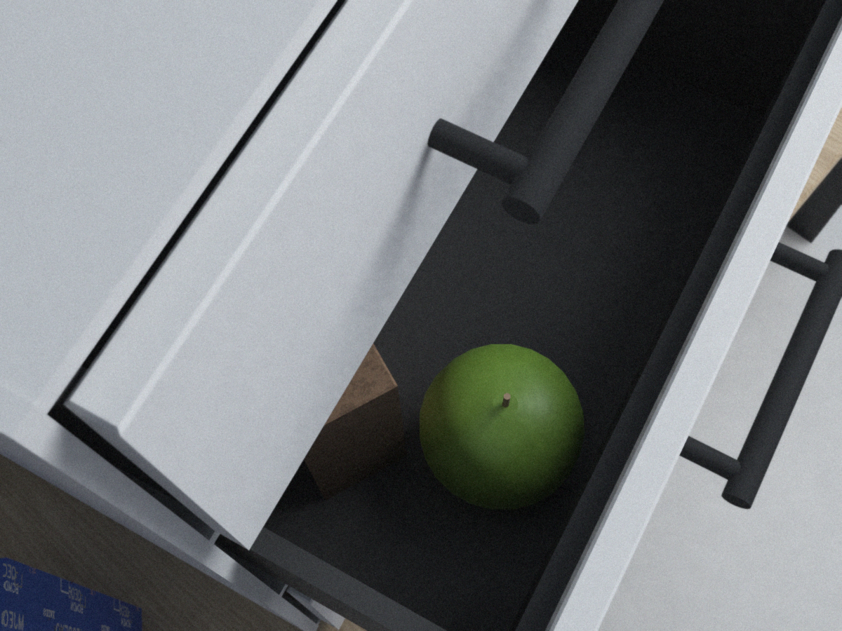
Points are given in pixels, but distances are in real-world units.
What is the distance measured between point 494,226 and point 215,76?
296 millimetres

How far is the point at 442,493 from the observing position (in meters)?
0.430

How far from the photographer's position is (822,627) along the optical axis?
133.6cm

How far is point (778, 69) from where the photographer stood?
0.462 metres

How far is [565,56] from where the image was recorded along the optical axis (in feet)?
1.673

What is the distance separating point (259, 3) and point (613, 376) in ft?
0.954

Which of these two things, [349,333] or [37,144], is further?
[349,333]

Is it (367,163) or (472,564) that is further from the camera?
(472,564)

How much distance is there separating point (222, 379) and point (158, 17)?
0.234 feet

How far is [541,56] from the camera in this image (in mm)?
344

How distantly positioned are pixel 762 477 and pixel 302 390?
0.186m

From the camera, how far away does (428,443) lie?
395mm

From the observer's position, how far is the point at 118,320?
0.315 m

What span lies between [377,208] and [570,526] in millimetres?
132

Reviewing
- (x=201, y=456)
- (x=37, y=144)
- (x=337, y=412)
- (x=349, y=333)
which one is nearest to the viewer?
(x=37, y=144)

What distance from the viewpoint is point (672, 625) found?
4.399 ft

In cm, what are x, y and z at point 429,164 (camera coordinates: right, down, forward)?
(0.2, -4.1, 27.6)

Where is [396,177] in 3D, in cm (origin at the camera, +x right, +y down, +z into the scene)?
(-0.6, -3.4, 25.3)

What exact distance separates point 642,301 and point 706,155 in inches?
3.29

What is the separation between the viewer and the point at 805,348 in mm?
380

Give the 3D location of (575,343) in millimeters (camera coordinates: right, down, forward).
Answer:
(68, 13, 454)

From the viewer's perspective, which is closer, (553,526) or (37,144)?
(37,144)

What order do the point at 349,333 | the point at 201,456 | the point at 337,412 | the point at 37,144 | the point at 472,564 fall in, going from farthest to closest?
the point at 472,564 > the point at 337,412 > the point at 349,333 > the point at 201,456 > the point at 37,144
